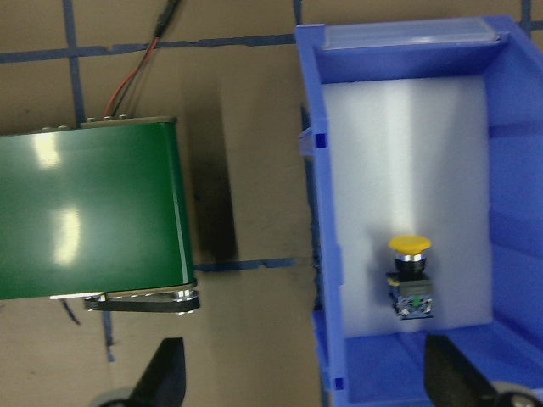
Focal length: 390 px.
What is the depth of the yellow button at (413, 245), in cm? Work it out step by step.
True size ≈ 4.0 cm
Endpoints: (389, 245), (431, 245)
Size in pixels = 431 - 389 = 42 px
Distance from the camera = focal length * true size / size in pixels = 390 * 4.0 / 42 = 37.1 cm
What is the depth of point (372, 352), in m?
0.396
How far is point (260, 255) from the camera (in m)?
0.436
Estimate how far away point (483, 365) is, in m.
0.367
